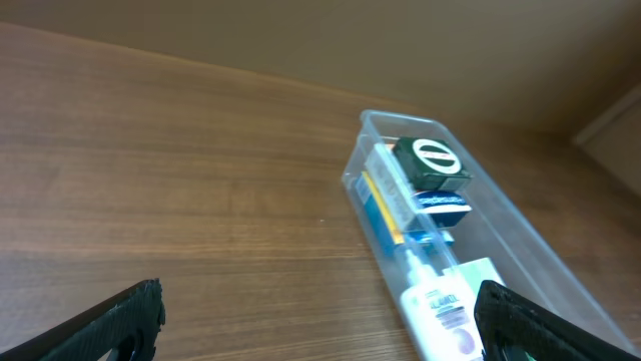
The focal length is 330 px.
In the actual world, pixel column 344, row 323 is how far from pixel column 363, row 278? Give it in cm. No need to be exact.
6
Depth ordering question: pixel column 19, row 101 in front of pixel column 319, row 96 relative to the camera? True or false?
True.
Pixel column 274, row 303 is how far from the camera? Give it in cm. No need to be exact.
28
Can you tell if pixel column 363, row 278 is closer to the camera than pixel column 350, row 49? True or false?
True.
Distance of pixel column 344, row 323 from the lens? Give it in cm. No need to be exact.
29
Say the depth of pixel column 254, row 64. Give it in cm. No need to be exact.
57
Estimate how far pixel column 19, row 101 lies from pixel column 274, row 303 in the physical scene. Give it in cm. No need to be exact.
35
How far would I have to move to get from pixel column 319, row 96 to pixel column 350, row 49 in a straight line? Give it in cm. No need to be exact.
10
